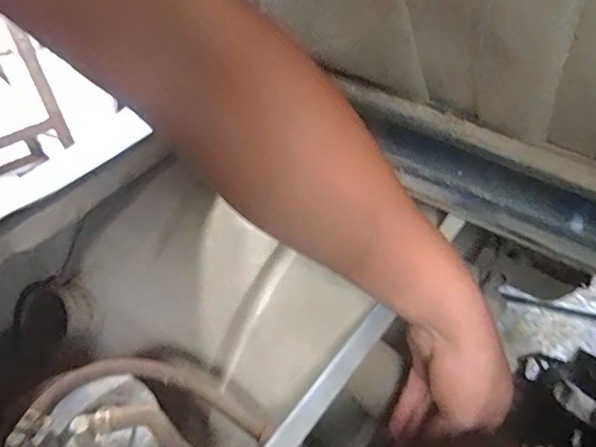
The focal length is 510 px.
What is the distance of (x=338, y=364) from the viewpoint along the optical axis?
325mm

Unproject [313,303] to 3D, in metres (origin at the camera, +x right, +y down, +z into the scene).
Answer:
(0.013, 0.066, 0.419)

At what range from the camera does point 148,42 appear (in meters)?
0.245

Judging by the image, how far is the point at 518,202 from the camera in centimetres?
39.5

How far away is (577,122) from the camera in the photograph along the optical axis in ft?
0.933

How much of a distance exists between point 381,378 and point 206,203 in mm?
231

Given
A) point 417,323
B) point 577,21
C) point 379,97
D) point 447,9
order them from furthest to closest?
point 379,97, point 417,323, point 447,9, point 577,21

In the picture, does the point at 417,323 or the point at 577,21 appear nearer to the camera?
the point at 577,21

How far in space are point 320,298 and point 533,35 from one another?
0.837 ft

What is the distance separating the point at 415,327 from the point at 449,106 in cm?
16.1

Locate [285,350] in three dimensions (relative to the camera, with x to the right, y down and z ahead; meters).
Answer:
(-0.010, 0.104, 0.417)

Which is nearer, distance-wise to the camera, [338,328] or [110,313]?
[338,328]

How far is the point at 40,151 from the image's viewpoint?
6.736 feet

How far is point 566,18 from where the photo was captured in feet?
0.672

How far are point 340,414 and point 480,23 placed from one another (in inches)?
17.07

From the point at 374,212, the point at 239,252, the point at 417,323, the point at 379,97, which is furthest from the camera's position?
the point at 239,252

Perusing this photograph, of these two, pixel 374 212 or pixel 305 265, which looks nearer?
pixel 374 212

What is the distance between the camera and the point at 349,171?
284 millimetres

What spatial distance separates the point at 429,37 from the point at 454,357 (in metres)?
0.202

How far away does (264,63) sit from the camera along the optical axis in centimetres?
25.9

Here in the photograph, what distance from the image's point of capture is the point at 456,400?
1.105 feet

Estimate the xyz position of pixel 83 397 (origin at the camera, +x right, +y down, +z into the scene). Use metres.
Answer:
(-0.147, 0.120, 0.359)

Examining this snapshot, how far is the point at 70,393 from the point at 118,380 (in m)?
0.031
